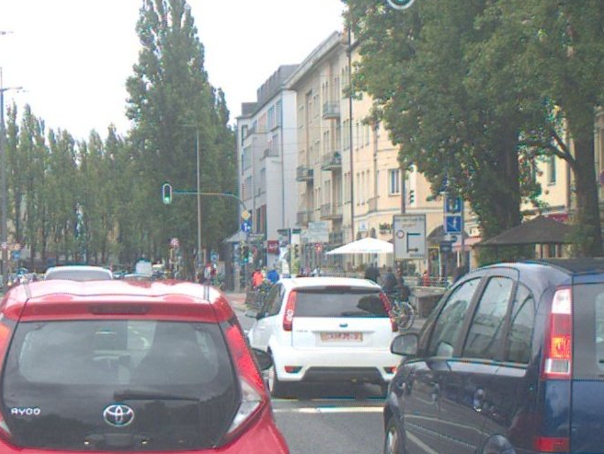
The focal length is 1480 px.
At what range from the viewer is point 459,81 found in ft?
130

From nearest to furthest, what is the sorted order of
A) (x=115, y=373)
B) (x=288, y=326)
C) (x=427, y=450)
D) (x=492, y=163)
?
(x=115, y=373), (x=427, y=450), (x=288, y=326), (x=492, y=163)

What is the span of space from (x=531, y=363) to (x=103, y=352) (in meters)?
2.13

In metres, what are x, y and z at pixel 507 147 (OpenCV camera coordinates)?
(6.42, -2.37, 48.40)

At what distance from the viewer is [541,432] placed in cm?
724

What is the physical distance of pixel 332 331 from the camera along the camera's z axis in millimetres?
17949

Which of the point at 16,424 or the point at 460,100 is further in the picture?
the point at 460,100

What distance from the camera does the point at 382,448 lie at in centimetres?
1326

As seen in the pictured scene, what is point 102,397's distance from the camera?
6454 millimetres

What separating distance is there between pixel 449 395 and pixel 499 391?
137 centimetres

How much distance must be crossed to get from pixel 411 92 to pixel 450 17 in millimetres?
2644

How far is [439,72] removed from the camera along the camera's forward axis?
40.0 meters

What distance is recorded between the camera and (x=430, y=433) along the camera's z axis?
30.3ft

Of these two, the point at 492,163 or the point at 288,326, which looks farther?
the point at 492,163

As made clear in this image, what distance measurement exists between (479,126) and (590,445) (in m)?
33.2

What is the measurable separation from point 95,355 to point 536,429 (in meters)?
2.22

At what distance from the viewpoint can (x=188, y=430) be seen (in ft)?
21.3

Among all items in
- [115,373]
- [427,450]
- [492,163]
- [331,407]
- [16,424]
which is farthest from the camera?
[492,163]

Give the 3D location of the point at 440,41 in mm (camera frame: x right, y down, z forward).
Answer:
(3613, -4641, 40028)

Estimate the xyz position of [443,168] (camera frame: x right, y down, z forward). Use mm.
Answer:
(4397, -1741, 47626)

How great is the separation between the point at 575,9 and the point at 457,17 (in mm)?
7335

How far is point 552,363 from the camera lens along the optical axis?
7.17m

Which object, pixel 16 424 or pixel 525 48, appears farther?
pixel 525 48
